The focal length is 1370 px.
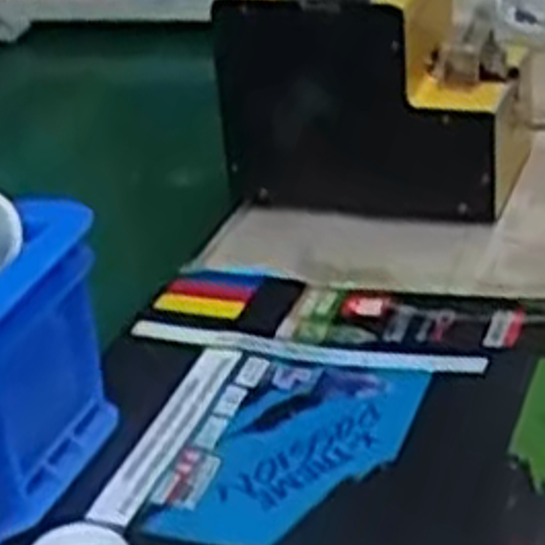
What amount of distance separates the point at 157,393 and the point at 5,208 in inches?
5.54

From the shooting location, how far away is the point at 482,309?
0.778 m

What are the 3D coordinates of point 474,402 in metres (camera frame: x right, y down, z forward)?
(0.103, 0.066, 0.698)

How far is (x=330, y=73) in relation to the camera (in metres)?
0.851

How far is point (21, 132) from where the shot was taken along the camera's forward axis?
4.717 feet

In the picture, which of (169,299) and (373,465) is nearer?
(373,465)

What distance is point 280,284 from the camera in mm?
819

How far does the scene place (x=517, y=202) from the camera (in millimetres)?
874

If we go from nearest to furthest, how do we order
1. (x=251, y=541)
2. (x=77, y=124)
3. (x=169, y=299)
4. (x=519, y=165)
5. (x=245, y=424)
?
(x=251, y=541), (x=245, y=424), (x=169, y=299), (x=519, y=165), (x=77, y=124)

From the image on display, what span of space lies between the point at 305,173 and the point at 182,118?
47.2 cm

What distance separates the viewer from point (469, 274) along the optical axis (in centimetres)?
80.8

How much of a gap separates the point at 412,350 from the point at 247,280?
125 mm

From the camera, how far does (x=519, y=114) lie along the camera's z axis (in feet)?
3.002

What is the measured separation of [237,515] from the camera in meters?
0.639

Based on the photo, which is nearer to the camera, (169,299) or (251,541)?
(251,541)

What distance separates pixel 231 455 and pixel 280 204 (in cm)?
27.0

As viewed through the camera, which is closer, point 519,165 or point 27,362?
point 27,362

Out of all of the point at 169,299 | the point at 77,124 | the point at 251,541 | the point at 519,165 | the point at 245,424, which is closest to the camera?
the point at 251,541

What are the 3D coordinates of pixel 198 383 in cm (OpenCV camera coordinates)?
(-3.9, 5.9, 72.7)

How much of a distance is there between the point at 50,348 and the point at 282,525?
0.135m

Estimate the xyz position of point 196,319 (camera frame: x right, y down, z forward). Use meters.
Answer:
(-0.043, 0.027, 0.790)

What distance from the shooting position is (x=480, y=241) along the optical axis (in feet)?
2.779

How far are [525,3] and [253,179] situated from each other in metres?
0.369
